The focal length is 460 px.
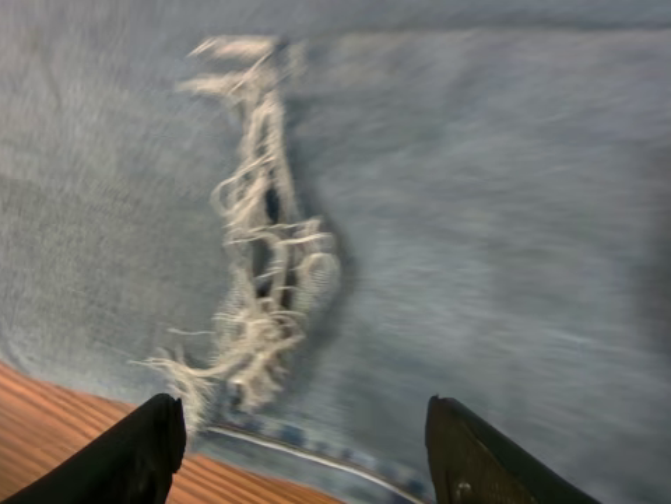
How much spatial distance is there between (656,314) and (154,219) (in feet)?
0.560

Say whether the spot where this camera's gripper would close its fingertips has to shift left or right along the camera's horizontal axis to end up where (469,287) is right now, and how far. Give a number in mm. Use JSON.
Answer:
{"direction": "right", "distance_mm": 52}

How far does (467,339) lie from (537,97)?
8.2cm

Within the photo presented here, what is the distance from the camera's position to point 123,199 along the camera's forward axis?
0.532 ft

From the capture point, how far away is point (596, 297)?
0.502 ft

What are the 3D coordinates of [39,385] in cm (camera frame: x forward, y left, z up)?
(20.4, 14.0, -6.3)

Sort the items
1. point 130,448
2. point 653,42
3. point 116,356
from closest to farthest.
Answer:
point 130,448 → point 653,42 → point 116,356

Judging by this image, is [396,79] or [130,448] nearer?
[130,448]

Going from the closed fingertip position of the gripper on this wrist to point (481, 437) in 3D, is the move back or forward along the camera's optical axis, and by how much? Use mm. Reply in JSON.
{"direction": "back", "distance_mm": 22}

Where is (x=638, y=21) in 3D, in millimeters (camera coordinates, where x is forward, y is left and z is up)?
(138, -88, 67)

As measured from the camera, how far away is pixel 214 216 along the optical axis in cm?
16.0

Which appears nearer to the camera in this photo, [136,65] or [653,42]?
[653,42]

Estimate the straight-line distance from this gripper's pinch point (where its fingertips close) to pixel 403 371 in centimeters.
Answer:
7.4

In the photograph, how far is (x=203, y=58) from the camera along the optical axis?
16.0cm

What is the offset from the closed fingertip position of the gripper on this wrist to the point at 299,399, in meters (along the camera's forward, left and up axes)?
(0.069, 0.006, -0.019)

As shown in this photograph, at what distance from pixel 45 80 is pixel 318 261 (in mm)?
126

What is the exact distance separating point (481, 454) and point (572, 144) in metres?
0.113

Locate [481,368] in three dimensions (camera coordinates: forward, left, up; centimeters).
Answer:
(15.8, -4.9, -4.0)

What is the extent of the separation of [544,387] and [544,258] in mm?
42

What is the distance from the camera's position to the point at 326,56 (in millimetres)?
153

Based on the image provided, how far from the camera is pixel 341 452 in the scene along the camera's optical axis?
0.166 metres

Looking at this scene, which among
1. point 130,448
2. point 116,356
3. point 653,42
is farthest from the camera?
point 116,356

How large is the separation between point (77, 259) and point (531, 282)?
0.160 m

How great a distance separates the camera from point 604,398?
0.151 meters

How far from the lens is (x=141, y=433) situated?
0.235 ft

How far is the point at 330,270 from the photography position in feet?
0.508

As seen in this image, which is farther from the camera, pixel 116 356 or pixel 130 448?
pixel 116 356
